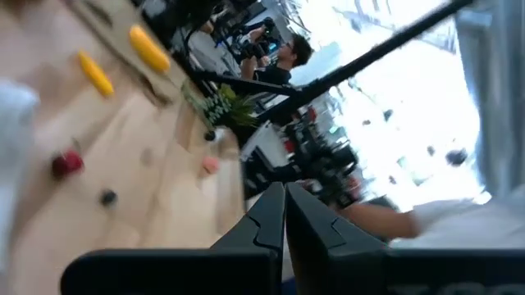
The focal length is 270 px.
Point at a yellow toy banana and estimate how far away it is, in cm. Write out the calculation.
Position in the image: (93, 72)
Edge pixels: (78, 52), (110, 94)
Span in pixels = sqrt((110 - 78)**2 + (94 - 52)**2) = 53 px
Physical span ~ 6.4 cm
Distance = focal length * physical span / span in pixels = 270 * 6.4 / 53 = 32.6 cm
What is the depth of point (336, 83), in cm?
75.8
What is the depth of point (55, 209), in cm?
21.9
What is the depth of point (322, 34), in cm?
394.1
